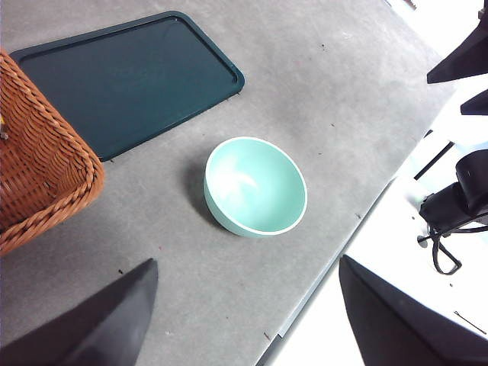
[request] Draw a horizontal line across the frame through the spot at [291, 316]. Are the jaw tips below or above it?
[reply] The jaw tips appear above the spot at [291, 316] in the frame.
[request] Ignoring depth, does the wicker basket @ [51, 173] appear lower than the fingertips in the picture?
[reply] No.
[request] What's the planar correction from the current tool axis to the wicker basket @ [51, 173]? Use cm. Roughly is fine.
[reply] You'd move 19 cm left and 3 cm down.
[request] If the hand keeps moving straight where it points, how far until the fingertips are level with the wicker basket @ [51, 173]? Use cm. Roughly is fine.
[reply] About 20 cm, forward only.
